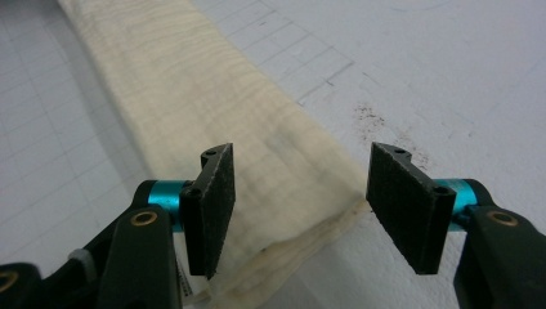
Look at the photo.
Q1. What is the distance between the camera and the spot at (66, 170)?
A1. 0.147 m

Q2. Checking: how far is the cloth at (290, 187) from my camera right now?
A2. 0.110 m

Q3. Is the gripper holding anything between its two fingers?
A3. No, there is nothing clamped between the fingers.

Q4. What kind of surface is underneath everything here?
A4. It is a flat, whitish surface with faint grid lines and a few dark smudges.

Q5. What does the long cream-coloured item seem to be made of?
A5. Thin woven fabric

